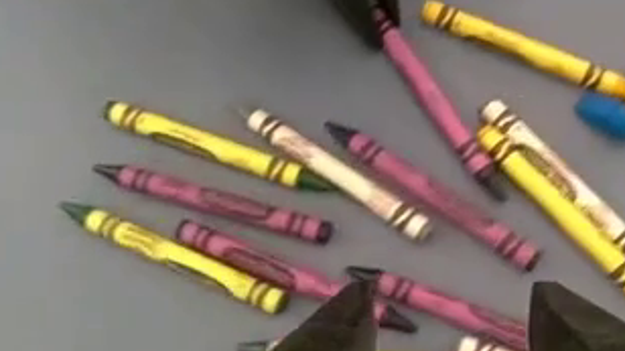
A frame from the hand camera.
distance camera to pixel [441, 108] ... 242 mm.
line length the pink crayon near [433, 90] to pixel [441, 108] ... 8 mm.
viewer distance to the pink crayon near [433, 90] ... 246 mm.
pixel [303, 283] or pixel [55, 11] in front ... Pixel [303, 283].
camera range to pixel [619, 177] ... 229 mm.
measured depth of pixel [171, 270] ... 243 mm.
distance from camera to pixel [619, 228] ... 218 mm.
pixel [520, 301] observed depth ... 220 mm.
